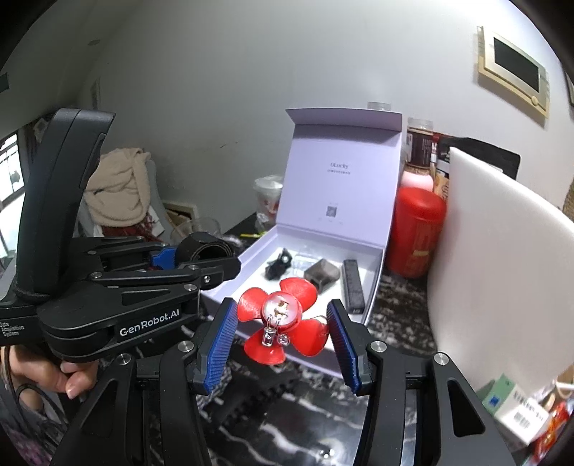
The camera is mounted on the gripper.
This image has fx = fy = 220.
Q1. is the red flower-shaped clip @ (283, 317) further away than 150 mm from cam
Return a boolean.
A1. false

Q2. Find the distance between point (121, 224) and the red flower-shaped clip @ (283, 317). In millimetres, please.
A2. 923

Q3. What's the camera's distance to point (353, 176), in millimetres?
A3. 380

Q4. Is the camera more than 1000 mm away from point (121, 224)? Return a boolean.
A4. false

